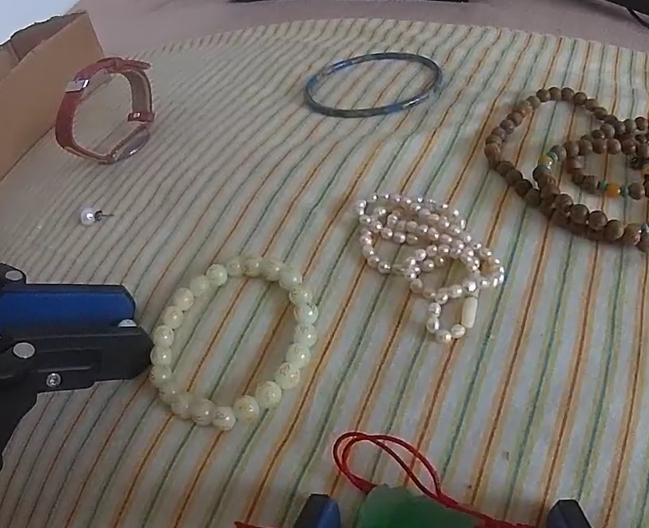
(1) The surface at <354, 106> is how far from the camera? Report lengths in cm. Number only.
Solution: 23.6
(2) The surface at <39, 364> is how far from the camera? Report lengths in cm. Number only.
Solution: 12.3
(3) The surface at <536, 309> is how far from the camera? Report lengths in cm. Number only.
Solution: 14.0
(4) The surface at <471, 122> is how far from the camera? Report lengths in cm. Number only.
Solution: 20.7
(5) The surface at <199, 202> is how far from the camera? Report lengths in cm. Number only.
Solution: 20.8
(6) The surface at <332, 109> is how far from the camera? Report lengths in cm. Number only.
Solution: 23.3
